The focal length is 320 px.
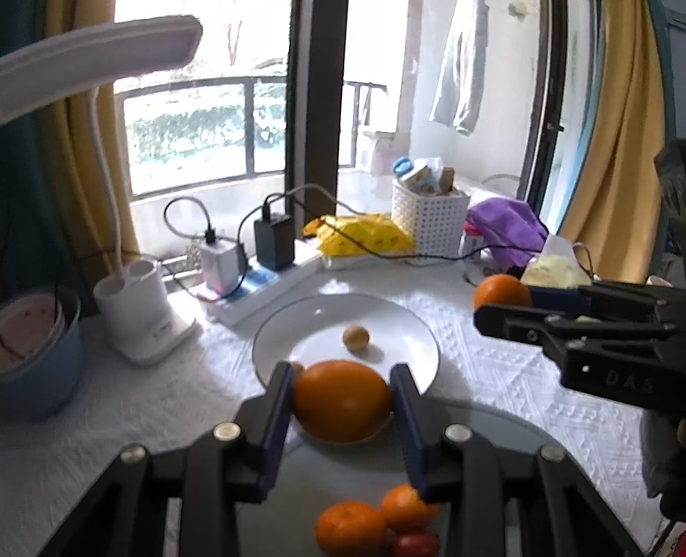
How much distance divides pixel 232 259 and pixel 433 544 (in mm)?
337

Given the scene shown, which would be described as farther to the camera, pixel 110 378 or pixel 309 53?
pixel 309 53

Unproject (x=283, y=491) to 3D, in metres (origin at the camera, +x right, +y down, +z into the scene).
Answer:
(-0.043, 0.155, 0.194)

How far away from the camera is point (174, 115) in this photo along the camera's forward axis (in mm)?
414

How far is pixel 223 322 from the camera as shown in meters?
0.358

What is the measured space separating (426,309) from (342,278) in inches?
4.99

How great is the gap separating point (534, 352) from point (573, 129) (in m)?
1.522

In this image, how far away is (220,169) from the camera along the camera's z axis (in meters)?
0.503

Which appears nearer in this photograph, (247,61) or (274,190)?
(247,61)

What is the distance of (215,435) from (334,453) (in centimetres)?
18.4

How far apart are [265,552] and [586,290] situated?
0.876 ft

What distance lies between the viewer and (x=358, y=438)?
10.2 centimetres

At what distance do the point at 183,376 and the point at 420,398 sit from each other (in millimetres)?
269

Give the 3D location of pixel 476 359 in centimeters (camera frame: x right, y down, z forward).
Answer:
(14.8, 8.8, 32.5)

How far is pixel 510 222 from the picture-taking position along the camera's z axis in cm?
50.2

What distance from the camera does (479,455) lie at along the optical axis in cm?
6.5

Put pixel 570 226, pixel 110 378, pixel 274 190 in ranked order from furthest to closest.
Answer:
pixel 570 226 → pixel 274 190 → pixel 110 378

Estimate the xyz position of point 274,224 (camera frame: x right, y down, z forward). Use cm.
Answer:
(-8.4, -6.7, 38.5)

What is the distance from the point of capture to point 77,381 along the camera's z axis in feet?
0.797

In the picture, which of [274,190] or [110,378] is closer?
[110,378]

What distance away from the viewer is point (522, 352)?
33.2cm

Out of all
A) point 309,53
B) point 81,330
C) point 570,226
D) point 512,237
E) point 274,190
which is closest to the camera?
point 81,330

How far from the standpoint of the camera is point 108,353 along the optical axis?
0.949 ft
